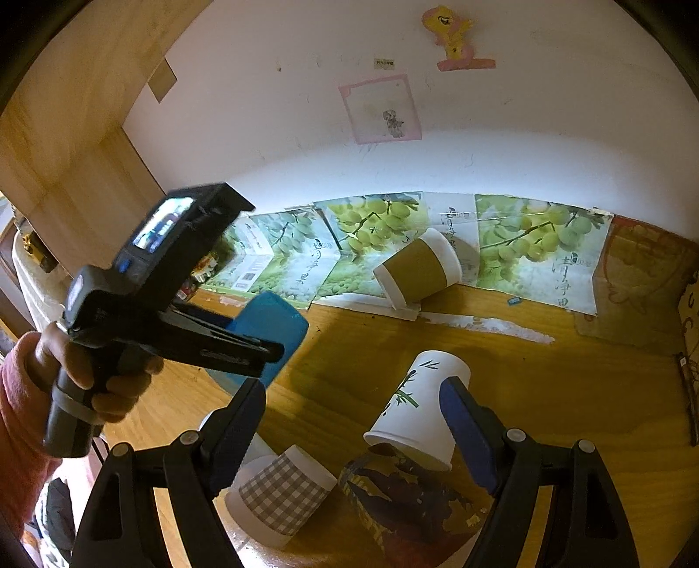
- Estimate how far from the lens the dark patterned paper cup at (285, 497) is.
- roughly 0.163 m
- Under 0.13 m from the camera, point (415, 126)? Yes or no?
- no
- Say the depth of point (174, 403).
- roughly 0.338 m
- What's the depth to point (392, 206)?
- roughly 0.300 m
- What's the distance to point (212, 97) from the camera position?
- roughly 0.242 m
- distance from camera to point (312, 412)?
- roughly 0.266 m
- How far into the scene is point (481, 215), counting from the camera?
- roughly 0.255 m
